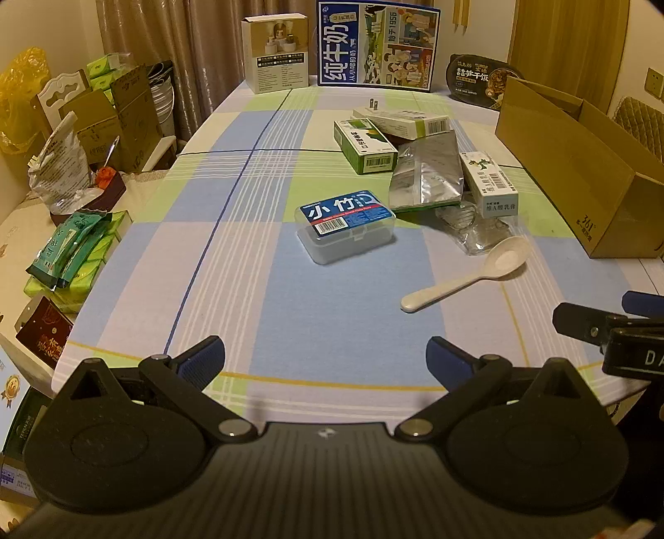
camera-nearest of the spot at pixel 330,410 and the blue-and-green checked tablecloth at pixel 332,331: the spot at pixel 330,410
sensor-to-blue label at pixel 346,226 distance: 0.265 meters
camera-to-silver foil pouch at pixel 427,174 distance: 0.308 meters
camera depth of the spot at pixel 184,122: 1.480 meters
